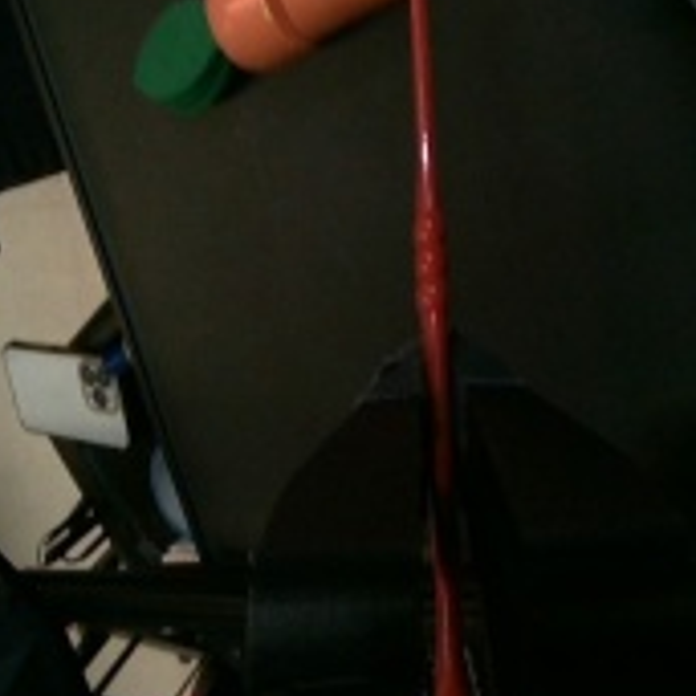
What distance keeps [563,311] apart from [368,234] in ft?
0.276

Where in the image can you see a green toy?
(177, 50)

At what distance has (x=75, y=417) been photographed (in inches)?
35.59

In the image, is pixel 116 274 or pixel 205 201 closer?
pixel 205 201

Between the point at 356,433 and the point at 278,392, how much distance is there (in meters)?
0.226

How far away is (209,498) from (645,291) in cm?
25.7

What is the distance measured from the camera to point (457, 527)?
0.364 feet

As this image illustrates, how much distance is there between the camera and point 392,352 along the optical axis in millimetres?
284

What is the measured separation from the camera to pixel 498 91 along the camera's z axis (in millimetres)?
225

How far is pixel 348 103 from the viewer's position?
255 millimetres

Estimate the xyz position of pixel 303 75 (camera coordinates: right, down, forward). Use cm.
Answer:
(-1.8, -8.4, 26.0)

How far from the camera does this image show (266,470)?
34.9cm

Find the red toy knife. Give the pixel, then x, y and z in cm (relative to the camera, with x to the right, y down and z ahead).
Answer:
[433, 254], at (1.5, -1.3, 11.2)

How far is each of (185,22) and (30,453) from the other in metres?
1.976

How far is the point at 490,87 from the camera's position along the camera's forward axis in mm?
225

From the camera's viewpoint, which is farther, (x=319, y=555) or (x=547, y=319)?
(x=547, y=319)

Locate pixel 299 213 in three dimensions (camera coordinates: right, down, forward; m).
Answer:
(-0.021, -0.045, 0.283)

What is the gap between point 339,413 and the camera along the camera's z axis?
0.311 meters

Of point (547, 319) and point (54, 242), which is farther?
point (54, 242)
